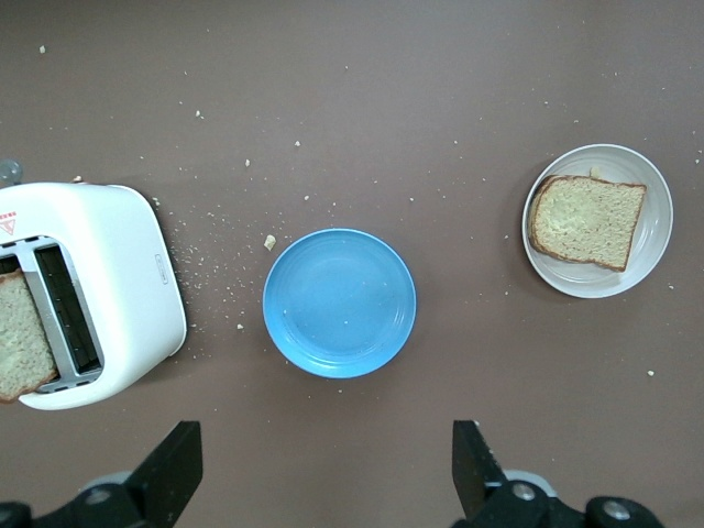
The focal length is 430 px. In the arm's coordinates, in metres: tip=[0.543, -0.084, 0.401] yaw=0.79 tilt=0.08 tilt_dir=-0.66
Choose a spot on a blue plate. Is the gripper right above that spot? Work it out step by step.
Blue plate: at (338, 288)
Where the gripper would land: (345, 266)
Offset right in the picture ≈ -0.009 m
Offset up in the picture ≈ -0.029 m
Picture right, in the arm's axes = (cos(yaw), sin(yaw)) = (cos(0.79), sin(0.79)) = (0.704, 0.710)
Picture up, in the arm's axes = (-sin(yaw), cos(yaw)) = (-0.710, 0.704)
Move = offset right * picture right + offset up * picture up = -0.009 * (0.704, 0.710) + (-0.029) * (-0.710, 0.704) = (0.014, -0.027) m
Target = tip + move = (0.543, -0.084) + (0.014, -0.027) = (0.557, -0.111) m
Length of the move = sqrt(0.014^2 + (-0.027)^2) = 0.030 m
Lined up (within 0.02 m)? 0.030 >= 0.02, so no
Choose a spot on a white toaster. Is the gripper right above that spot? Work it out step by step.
White toaster: at (86, 244)
Where the gripper would land: (345, 266)
Offset right in the picture ≈ -0.240 m
Offset up in the picture ≈ 0.051 m
Picture right, in the arm's axes = (cos(yaw), sin(yaw)) = (cos(0.79), sin(0.79)) = (0.704, 0.710)
Picture up, in the arm's axes = (-sin(yaw), cos(yaw)) = (-0.710, 0.704)
Move = offset right * picture right + offset up * picture up = -0.240 * (0.704, 0.710) + 0.051 * (-0.710, 0.704) = (-0.205, -0.134) m
Target = tip + move = (0.543, -0.084) + (-0.205, -0.134) = (0.338, -0.218) m
Length of the move = sqrt((-0.205)^2 + (-0.134)^2) = 0.245 m
Lined up (within 0.02 m)? 0.245 >= 0.02, so no
